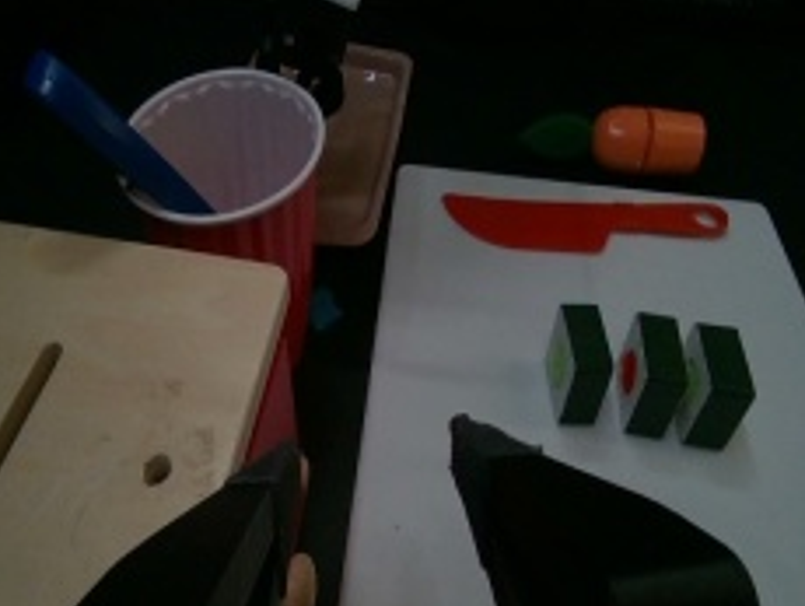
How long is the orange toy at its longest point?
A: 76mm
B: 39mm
A
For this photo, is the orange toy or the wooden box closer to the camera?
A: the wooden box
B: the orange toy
A
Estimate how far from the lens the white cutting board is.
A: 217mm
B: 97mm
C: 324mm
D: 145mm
C
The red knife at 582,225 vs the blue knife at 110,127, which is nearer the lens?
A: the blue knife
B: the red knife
A
